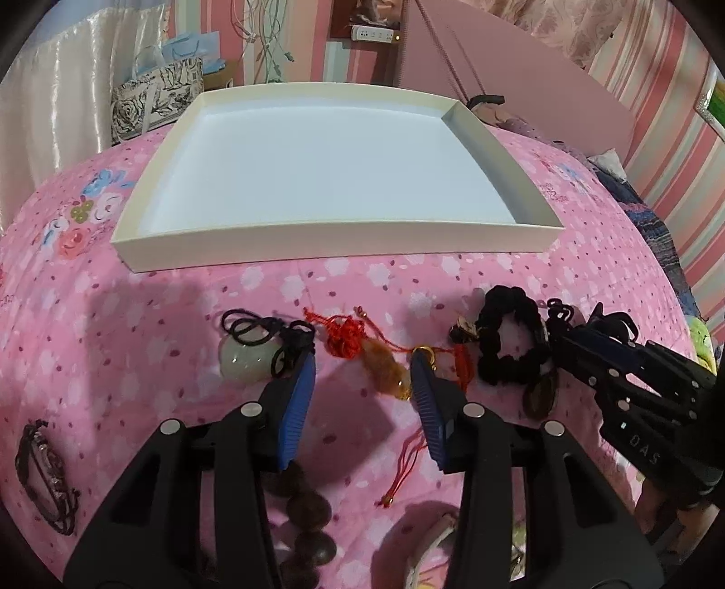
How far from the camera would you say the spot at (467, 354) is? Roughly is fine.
15 cm

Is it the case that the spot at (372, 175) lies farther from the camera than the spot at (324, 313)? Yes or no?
Yes

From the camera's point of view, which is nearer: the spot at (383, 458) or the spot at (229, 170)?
The spot at (383, 458)

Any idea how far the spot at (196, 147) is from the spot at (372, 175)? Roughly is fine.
18 cm

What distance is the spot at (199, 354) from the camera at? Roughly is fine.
13 cm

